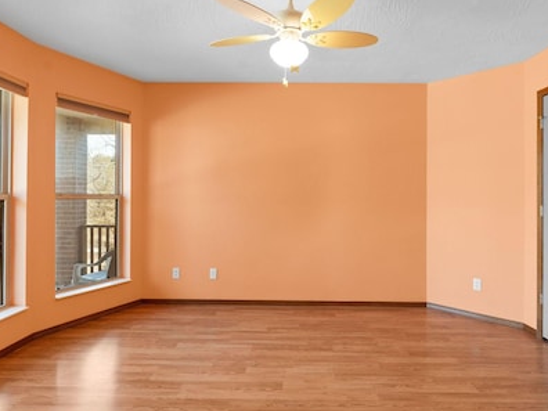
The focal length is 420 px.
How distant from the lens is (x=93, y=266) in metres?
4.48

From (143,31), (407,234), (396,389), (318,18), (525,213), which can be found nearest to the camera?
(318,18)

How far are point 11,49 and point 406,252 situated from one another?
4.16m

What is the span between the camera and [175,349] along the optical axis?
11.3ft

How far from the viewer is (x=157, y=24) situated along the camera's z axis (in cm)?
315

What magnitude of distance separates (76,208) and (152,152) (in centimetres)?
104

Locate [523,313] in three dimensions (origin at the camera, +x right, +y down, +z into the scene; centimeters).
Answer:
(233, 100, 391)

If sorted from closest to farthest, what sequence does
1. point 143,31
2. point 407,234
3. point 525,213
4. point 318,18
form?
1. point 318,18
2. point 143,31
3. point 525,213
4. point 407,234

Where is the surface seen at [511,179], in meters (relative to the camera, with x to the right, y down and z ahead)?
(2.28, -0.26, 3.99)

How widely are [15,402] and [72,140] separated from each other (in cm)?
249

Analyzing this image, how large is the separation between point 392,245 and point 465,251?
2.48ft

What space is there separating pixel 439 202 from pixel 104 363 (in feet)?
11.6

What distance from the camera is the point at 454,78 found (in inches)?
173

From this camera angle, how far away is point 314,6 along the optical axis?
7.05ft

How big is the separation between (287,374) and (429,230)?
253cm

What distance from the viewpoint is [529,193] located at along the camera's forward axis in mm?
3819

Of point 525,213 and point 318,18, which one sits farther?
point 525,213

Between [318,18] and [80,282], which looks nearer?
[318,18]

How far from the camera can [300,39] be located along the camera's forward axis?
255 centimetres

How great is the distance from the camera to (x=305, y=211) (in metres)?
4.76

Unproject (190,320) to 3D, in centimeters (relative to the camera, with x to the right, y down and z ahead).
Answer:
(-82, 113, 426)

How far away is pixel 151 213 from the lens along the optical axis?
16.0ft

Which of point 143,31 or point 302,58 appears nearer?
point 302,58
